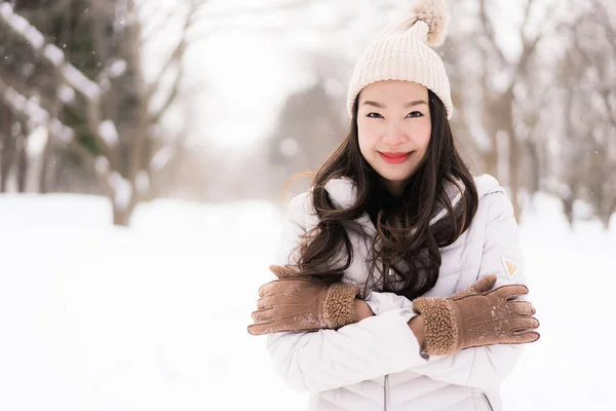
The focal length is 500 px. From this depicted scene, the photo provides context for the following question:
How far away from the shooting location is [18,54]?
9.62 m

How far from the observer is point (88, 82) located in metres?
8.96

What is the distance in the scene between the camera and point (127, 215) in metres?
9.55

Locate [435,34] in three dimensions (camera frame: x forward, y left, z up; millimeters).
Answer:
(1811, -463, 620)

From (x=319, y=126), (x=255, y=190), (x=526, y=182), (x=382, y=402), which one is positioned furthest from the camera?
(x=255, y=190)

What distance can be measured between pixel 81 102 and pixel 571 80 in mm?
11620

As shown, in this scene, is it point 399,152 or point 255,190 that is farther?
point 255,190

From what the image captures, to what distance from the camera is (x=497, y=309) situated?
1288mm

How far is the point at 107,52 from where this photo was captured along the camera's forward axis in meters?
10.4

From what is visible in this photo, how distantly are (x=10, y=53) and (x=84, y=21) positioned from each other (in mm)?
1691

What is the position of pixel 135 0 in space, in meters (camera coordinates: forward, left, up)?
(9.20, 3.19, 3.77)

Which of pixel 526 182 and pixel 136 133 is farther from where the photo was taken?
pixel 526 182

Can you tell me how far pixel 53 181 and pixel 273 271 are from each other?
19955mm

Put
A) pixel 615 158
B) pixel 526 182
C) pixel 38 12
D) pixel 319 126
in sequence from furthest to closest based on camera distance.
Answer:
pixel 526 182 → pixel 319 126 → pixel 615 158 → pixel 38 12

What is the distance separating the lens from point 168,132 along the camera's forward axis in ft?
66.7

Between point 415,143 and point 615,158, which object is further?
point 615,158

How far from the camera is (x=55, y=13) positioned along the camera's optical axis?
377 inches

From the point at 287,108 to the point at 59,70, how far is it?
16663mm

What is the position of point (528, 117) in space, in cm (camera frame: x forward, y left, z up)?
(1487, -655, 261)

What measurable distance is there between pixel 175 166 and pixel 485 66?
55.1 ft

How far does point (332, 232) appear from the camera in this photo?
4.92ft

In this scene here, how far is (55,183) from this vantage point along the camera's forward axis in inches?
768

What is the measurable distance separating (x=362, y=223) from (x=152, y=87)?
8969 millimetres
